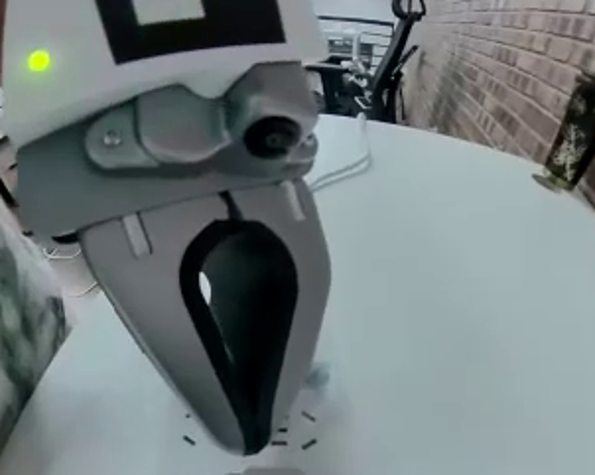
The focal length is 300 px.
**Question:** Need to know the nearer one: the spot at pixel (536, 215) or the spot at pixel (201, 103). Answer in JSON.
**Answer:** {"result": "spot at pixel (201, 103)"}

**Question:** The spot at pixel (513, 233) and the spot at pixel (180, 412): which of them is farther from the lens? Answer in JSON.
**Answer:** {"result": "spot at pixel (513, 233)"}

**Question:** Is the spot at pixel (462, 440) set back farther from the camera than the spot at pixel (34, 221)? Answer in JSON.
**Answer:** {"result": true}

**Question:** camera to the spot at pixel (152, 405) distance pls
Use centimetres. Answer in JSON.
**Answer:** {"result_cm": 14.9}

